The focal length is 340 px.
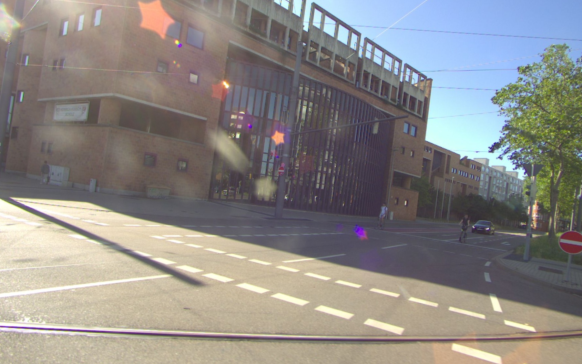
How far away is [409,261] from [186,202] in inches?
744

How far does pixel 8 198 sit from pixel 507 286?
64.1 feet

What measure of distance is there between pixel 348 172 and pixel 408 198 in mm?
16661

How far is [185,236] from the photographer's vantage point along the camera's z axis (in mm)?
10350

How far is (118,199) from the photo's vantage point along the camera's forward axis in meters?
21.6

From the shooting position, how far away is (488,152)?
111ft

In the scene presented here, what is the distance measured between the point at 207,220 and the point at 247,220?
287cm

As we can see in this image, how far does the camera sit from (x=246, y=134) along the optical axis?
2930 cm

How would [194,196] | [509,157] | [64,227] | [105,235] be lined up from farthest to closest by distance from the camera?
[509,157] > [194,196] > [64,227] > [105,235]

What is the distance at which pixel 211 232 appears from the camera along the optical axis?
12.0m

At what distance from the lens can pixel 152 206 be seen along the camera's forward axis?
19723 millimetres

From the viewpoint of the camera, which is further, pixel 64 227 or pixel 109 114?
pixel 109 114

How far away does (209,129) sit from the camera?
91.3 ft

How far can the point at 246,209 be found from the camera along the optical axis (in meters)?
26.6

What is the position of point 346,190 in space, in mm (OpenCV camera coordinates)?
(5589, 861, 34101)

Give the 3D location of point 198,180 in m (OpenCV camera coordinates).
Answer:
(-7.34, -0.13, 27.46)

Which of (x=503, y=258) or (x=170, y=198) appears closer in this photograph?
(x=503, y=258)

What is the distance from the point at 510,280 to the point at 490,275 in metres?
0.54

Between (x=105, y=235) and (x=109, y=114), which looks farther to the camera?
(x=109, y=114)

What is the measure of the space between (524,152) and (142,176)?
105ft

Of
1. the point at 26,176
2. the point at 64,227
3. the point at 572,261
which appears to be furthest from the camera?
the point at 26,176

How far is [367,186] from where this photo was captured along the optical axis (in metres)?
36.9

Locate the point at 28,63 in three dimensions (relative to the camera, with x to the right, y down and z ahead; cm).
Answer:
(-2411, -1043, 3258)
